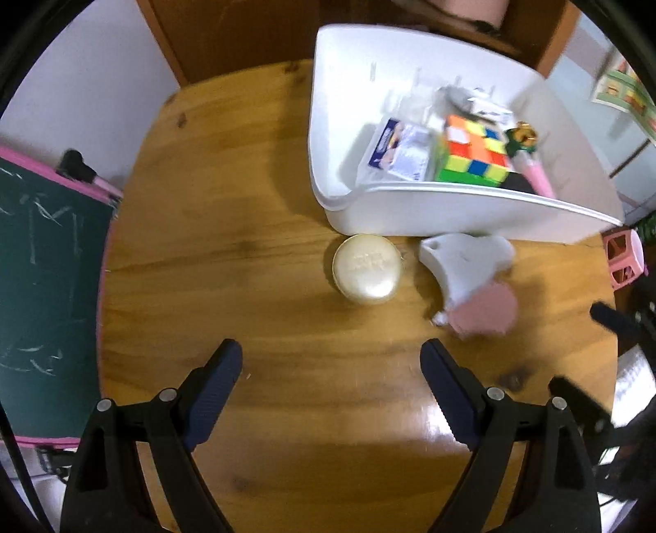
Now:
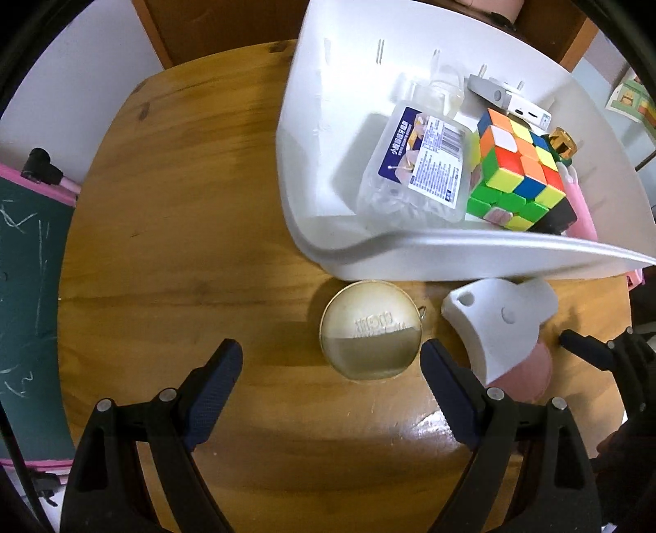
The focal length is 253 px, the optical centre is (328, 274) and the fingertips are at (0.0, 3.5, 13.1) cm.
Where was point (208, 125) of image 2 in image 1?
[240, 133]
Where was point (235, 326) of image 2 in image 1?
[270, 272]
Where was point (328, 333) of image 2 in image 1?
[337, 266]
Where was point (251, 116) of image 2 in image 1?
[275, 126]
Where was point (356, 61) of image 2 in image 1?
[355, 79]
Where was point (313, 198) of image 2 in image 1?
[326, 179]
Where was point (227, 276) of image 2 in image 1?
[264, 238]
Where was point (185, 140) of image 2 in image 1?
[221, 144]
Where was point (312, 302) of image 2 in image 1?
[326, 252]
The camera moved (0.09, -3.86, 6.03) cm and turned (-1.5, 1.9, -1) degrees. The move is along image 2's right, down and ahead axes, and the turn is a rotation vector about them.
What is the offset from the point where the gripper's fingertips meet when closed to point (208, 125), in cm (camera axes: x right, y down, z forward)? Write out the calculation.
Same point in image 1: (240, 133)
Lens distortion: too large to triangulate
Depth by eye: about 17.4 cm
Right of the camera: about -10.4 cm
Down from the camera: about -13.0 cm
Offset = (right, down, depth) - fingertips = (-10.4, -13.0, 17.4) - (0.0, 3.5, 13.1) = (-10.4, -16.5, 4.3) cm
Between the fingers? no
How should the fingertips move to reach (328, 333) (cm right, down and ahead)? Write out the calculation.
Same point in image 1: (337, 266)
Lens distortion: small
With the camera's turn undone = (337, 266) rotated by (1.5, -1.9, 1) degrees = (329, 259)
Shift in y = 259 - 333 = -74 px
Pixels from centre = 259 - 274 = -15 px
Depth = (focal length * move down - pixels from centre * move ahead) / shift = (253 * (-3.86) - (-15) * 6.03) / (-74) = (-976.58 - (-90.45)) / (-74) = -886.13 / (-74) = 12.0 cm
Right of the camera = (x - centre x) * depth / focal length = (328 - 328) * 12.0 / 253 = 0.0 cm
Down from the camera = (y - centre y) * depth / focal length = (333 - 274) * 12.0 / 253 = 2.8 cm
Offset = (right, down, depth) - fingertips = (0.0, 2.8, 12.0) - (0.0, 3.5, 13.1) = (0.0, -0.7, -1.1) cm
Between the fingers? yes
